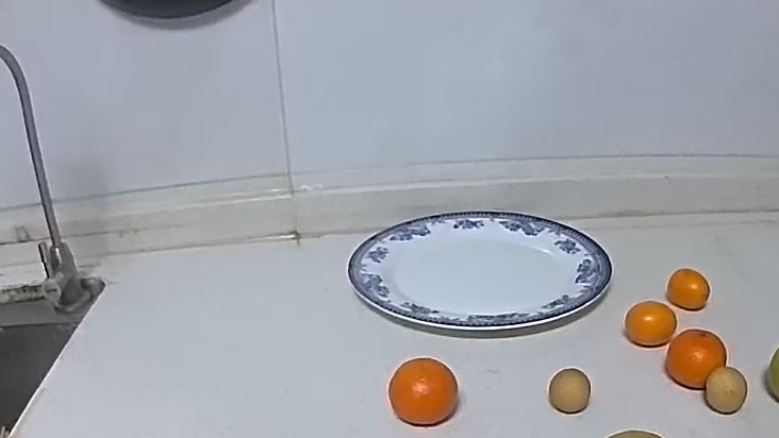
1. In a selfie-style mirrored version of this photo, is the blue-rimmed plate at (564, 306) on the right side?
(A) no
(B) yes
(A) no
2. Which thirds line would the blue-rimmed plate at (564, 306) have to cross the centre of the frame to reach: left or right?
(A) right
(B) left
(B) left
